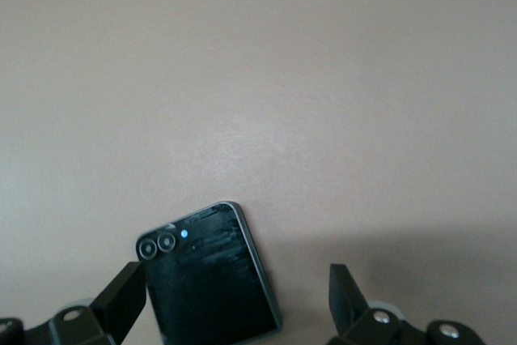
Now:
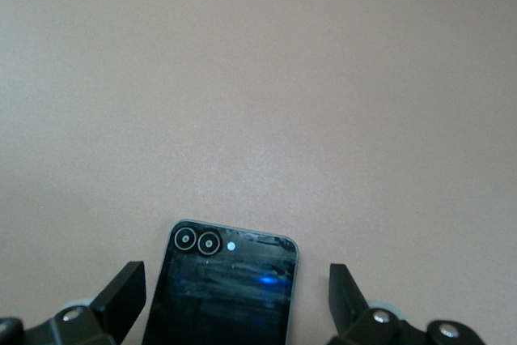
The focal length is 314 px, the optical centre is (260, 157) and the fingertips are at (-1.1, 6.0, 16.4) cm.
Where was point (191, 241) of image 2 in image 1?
[153, 248]
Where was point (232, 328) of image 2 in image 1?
[216, 290]
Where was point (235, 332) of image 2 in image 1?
[221, 294]
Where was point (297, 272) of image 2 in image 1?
[244, 225]
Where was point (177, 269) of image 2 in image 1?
[156, 273]
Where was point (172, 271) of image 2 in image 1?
[153, 277]
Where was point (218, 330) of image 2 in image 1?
[209, 300]
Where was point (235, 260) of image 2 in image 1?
[193, 242]
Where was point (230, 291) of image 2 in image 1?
[202, 265]
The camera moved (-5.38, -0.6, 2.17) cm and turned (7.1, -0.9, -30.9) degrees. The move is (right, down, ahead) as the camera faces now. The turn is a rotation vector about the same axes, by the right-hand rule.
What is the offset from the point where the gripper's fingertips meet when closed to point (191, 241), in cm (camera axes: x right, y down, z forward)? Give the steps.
Match in image 1: (153, 248)
Lens distortion: small
Corrected for the turn = (153, 248) rotated by (-7.1, 0.9, 30.9) degrees = (112, 219)
Shift in x = 112 - 191 = -79 px
Pixels from centre = 112 - 260 = -148 px
Depth = (focal length * move right - pixels from centre * move ahead) / shift = (314 * (-5.38) - (-148) * 2.17) / (-79) = (-1689.32 - (-321.16)) / (-79) = -1368.16 / (-79) = 17.3 cm
Right of the camera = (x - centre x) * depth / focal length = (191 - 260) * 17.3 / 314 = -3.8 cm
Down from the camera = (y - centre y) * depth / focal length = (241 - 157) * 17.3 / 314 = 4.6 cm
From the fingertips = (right, down, depth) - fingertips = (-3.8, 4.6, 17.3) - (-1.1, 6.0, 16.4) = (-2.7, -1.4, 0.9) cm
Between the fingers? maybe
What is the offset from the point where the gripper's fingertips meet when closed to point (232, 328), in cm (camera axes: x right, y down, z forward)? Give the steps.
Match in image 1: (216, 290)
Lens distortion: small
Corrected for the turn = (216, 290) rotated by (-7.1, 0.9, 30.9) degrees = (143, 293)
Shift in x = 143 - 232 = -89 px
Pixels from centre = 143 - 260 = -117 px
Depth = (focal length * move right - pixels from centre * move ahead) / shift = (314 * (-5.38) - (-117) * 2.17) / (-89) = (-1689.32 - (-253.89)) / (-89) = -1435.43 / (-89) = 16.1 cm
Right of the camera = (x - centre x) * depth / focal length = (232 - 260) * 16.1 / 314 = -1.4 cm
Down from the camera = (y - centre y) * depth / focal length = (328 - 157) * 16.1 / 314 = 8.8 cm
From the fingertips = (right, down, depth) - fingertips = (-1.4, 8.8, 16.1) - (-1.1, 6.0, 16.4) = (-0.3, 2.8, -0.3) cm
Between the fingers? no
